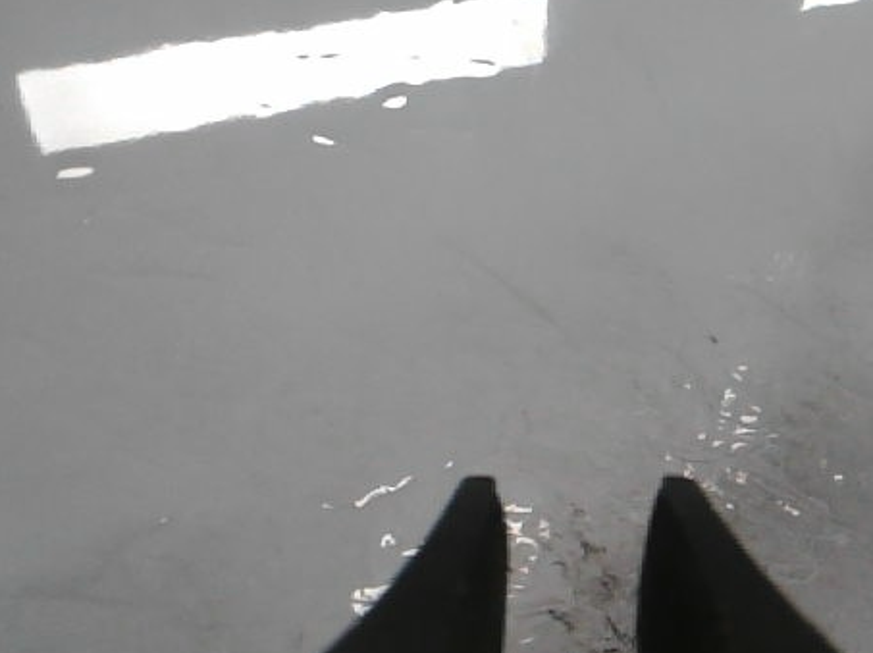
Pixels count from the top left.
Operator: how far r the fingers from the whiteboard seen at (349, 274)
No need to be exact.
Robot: About 11 cm
